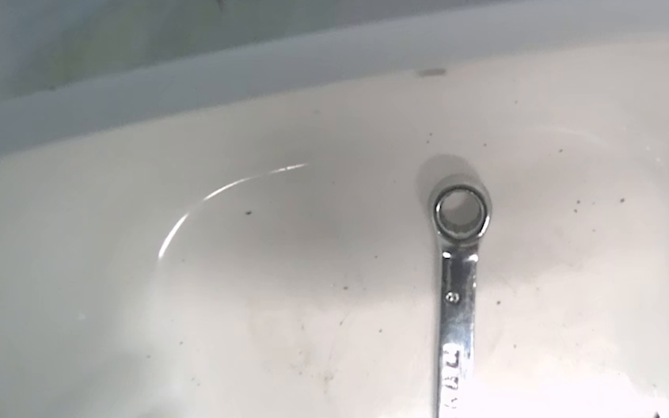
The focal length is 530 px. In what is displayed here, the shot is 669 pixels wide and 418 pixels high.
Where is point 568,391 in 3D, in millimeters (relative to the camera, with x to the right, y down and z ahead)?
(60, 45, 129)

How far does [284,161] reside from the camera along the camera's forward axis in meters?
0.132

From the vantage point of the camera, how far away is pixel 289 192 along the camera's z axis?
0.438ft

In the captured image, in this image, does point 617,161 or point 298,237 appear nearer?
point 617,161

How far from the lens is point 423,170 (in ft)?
0.408

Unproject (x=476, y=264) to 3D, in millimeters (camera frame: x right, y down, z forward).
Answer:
(35, 13, 127)

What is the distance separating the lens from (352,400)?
14.3cm

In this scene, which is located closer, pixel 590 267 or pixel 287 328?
pixel 590 267

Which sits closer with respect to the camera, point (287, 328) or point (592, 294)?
point (592, 294)

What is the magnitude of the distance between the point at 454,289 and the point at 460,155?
31 mm

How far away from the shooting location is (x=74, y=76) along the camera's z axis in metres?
0.140

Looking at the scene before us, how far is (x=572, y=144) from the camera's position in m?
0.114

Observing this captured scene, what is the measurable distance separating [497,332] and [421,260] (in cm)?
2.6

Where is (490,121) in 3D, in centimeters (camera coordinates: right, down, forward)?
(3.6, -1.9, 11.8)

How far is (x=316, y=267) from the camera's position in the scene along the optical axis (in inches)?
5.37

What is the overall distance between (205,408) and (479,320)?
76 millimetres

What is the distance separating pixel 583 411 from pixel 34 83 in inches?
6.06

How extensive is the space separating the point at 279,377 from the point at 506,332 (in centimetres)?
6.0

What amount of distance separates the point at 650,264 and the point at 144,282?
124 millimetres

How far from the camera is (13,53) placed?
142 mm

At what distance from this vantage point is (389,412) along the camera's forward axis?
0.141m
